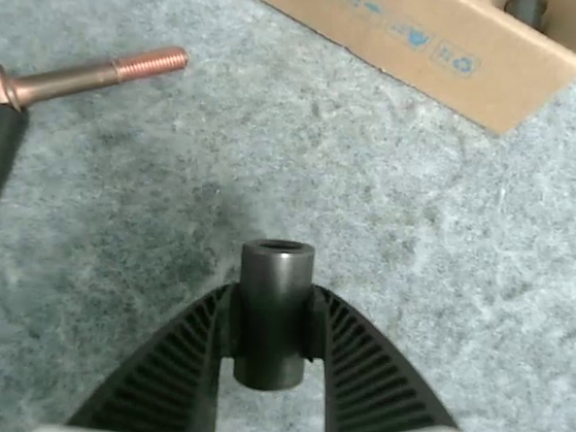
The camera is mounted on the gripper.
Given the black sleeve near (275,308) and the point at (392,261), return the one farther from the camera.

the point at (392,261)

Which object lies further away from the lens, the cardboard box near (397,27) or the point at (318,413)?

the cardboard box near (397,27)

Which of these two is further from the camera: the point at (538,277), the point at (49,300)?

the point at (538,277)

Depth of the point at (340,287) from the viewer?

17.3 cm

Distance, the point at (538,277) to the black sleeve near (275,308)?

13.5 cm

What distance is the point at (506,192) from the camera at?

20.6 cm

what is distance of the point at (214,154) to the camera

18.2 cm

